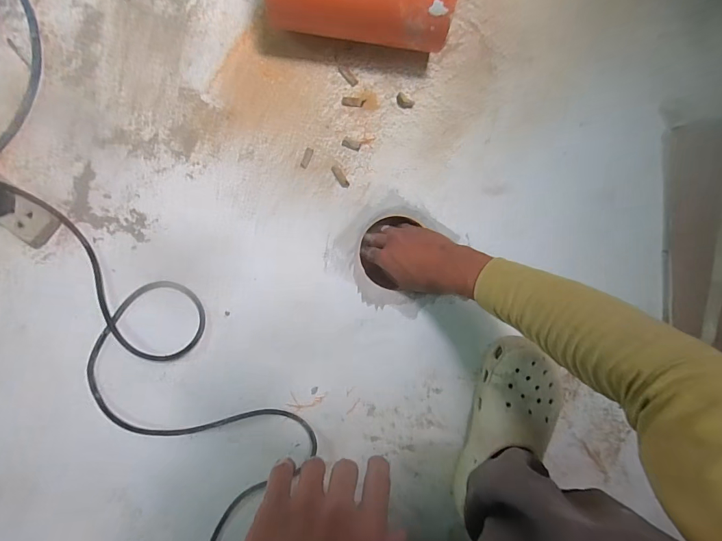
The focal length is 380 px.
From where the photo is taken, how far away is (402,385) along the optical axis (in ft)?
1.741

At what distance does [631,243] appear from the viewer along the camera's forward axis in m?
0.551

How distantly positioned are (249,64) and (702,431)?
575 millimetres

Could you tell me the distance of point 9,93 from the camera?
0.477m

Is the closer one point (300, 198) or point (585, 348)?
point (585, 348)

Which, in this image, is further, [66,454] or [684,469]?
[66,454]

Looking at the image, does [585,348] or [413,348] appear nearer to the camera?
[585,348]

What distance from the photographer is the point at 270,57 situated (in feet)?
1.658

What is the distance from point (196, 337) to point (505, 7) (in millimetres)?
608

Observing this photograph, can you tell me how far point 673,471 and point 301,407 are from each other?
39.6cm

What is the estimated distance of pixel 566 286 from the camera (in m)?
0.368

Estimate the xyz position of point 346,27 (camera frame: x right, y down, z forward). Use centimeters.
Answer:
(-1.6, -27.9, 44.1)

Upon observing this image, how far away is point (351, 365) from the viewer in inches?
20.66

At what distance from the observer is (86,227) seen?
1.606 feet

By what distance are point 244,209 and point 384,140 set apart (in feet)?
0.684

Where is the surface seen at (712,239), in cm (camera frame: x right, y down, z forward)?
(52.0, -4.6, 57.0)

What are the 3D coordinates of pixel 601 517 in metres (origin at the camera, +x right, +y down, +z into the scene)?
(0.127, 0.130, 0.203)

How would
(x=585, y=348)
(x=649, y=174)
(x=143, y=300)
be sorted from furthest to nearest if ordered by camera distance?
(x=649, y=174), (x=143, y=300), (x=585, y=348)

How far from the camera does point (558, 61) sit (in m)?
0.528

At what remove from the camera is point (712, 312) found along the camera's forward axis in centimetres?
56.0

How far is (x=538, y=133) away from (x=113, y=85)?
56.6 cm

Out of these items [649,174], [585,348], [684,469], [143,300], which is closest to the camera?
[684,469]

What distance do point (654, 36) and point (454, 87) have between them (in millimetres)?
281
